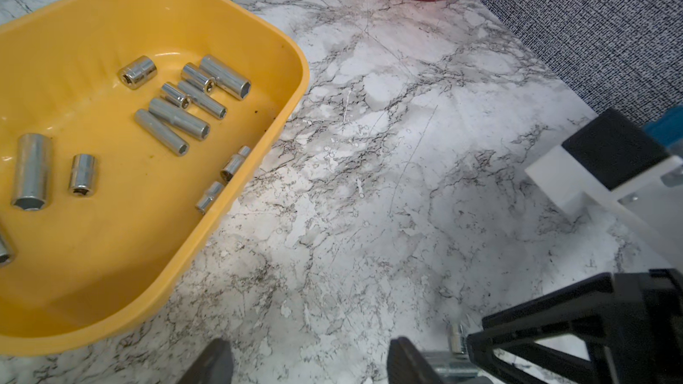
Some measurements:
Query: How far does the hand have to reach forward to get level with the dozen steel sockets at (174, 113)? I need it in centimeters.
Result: The dozen steel sockets at (174, 113) is 16.0 cm ahead.
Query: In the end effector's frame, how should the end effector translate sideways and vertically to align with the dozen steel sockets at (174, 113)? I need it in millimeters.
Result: Aligning the claw with the dozen steel sockets at (174, 113) in the gripper's own frame takes 101 mm to the left and 35 mm up.
